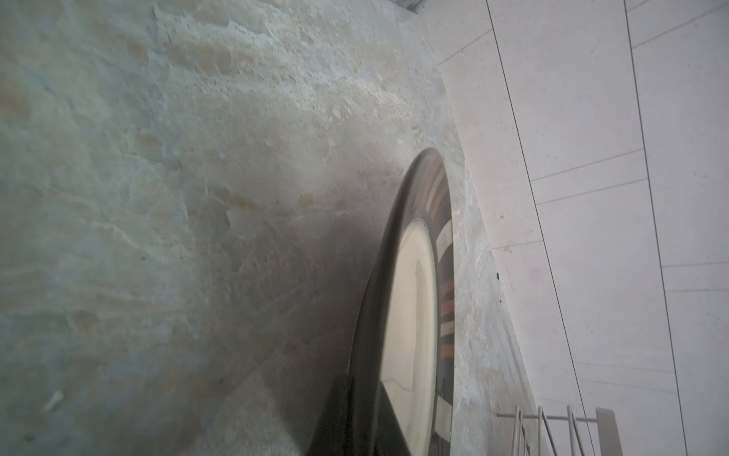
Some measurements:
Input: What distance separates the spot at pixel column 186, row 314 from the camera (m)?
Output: 0.100
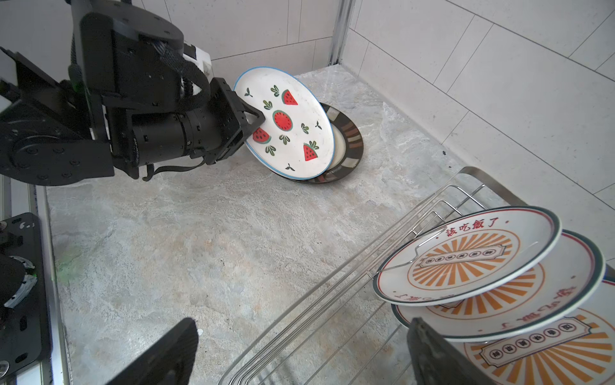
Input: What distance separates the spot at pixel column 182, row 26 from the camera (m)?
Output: 0.435
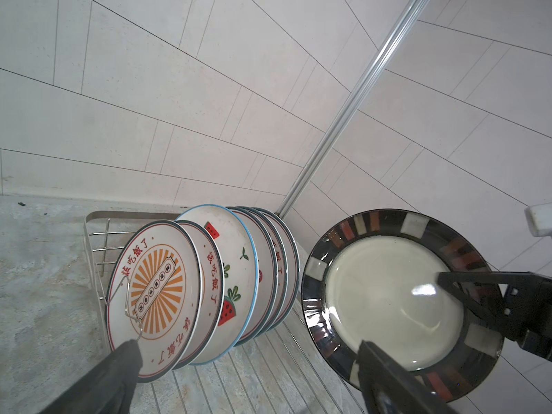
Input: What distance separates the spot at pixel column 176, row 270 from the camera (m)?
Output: 0.277
